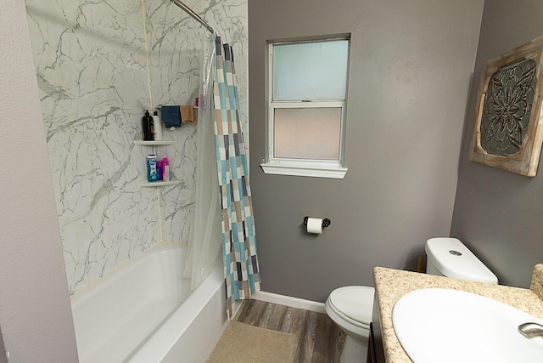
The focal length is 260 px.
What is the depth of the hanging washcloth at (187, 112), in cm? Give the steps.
Opposite edges: (188, 105), (188, 122)
True span ≈ 12.2 cm
Span in pixels = 122 − 105 = 17 px
Distance from the camera = focal length × true span / span in pixels = 260 × 12.2 / 17 = 186.6 cm
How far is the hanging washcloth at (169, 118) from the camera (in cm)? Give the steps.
Opposite edges: (170, 105), (170, 128)
True span ≈ 16.6 cm
Span in pixels = 128 − 105 = 23 px
Distance from the camera = focal length × true span / span in pixels = 260 × 16.6 / 23 = 187.7 cm
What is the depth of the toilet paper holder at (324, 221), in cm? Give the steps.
Opposite edges: (302, 220), (330, 223)
True span ≈ 19.7 cm
Span in pixels = √((330 − 302)² + (223 − 220)²) = 28 px
Distance from the camera = focal length × true span / span in pixels = 260 × 19.7 / 28 = 182.9 cm
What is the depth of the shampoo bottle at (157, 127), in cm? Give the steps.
Opposite edges: (156, 110), (158, 140)
True span ≈ 23.2 cm
Span in pixels = √((158 − 156)² + (140 − 110)²) = 30 px
Distance from the camera = focal length × true span / span in pixels = 260 × 23.2 / 30 = 201.1 cm
